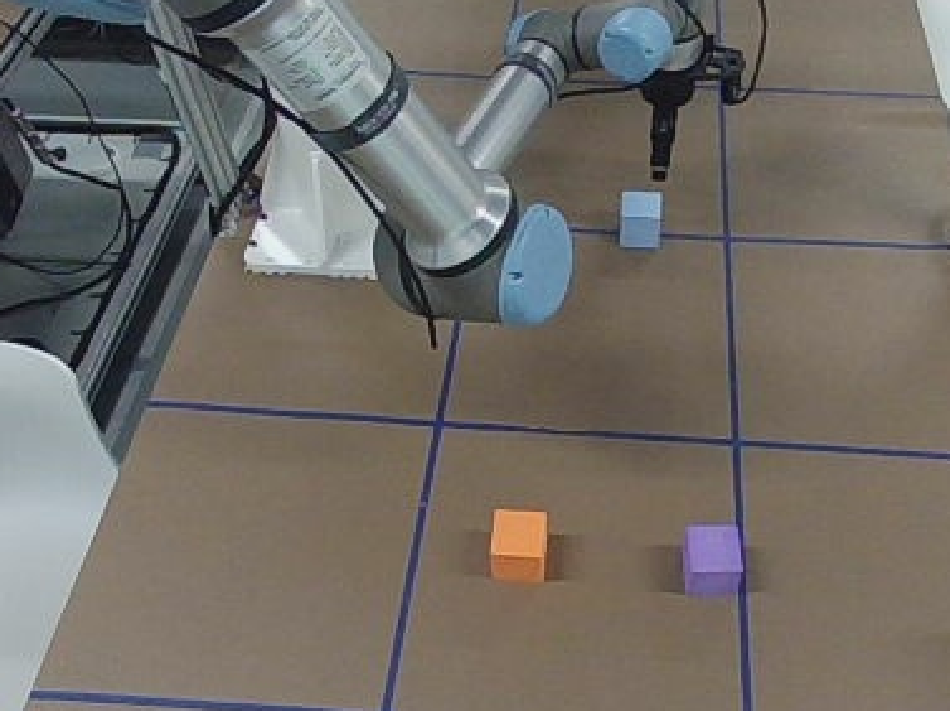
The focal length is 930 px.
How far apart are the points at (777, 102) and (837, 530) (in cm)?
88.6
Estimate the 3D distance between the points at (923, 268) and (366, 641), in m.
0.985
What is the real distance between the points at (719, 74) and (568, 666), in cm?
79.3
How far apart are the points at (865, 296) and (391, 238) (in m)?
0.770
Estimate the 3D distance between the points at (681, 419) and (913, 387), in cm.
33.1
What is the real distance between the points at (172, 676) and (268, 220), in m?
0.738
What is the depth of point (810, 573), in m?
1.122
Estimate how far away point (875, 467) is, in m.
1.211
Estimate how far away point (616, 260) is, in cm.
142.9
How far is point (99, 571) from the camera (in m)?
1.118
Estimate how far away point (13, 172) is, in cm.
253.2
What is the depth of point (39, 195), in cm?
259.5
